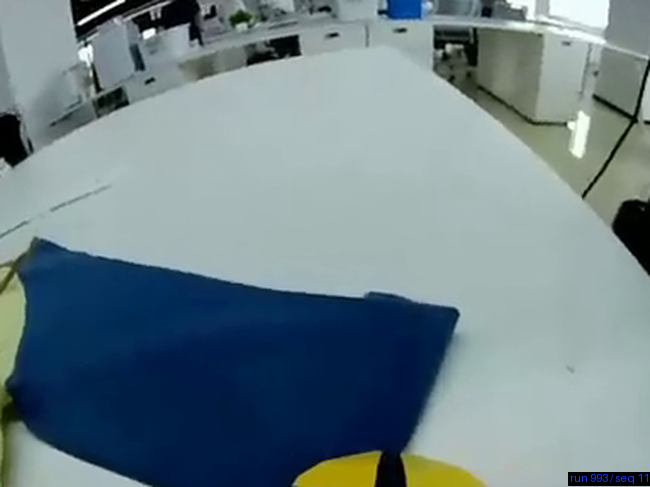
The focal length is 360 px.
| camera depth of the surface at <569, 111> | 216.0 centimeters |
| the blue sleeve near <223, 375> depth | 14.5 centimeters |
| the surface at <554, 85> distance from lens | 204.4 centimeters |
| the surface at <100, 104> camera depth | 256.2 centimeters |
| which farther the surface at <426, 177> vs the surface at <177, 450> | the surface at <426, 177> |
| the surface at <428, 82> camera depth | 48.5 centimeters |
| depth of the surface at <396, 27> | 186.8 centimeters |
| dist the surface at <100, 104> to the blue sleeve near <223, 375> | 338.1 centimeters |
